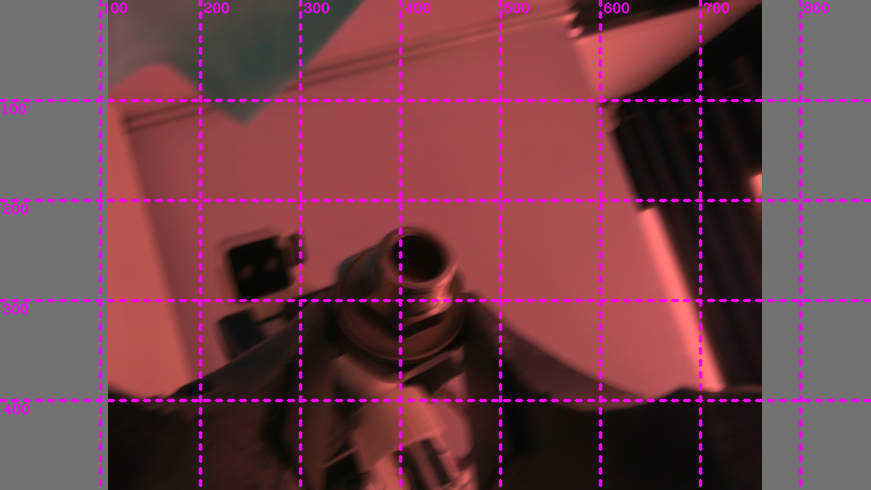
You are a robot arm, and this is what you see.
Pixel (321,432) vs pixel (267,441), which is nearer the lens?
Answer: pixel (267,441)
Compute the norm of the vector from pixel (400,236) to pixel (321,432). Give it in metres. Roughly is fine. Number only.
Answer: 0.06
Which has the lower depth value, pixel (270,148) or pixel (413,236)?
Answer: pixel (413,236)
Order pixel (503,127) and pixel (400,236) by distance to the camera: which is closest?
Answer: pixel (400,236)
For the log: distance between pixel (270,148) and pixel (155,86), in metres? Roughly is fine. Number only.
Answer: 0.22
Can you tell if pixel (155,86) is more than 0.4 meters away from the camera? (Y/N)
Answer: Y.
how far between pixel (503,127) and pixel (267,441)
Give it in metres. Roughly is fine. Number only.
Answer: 0.92
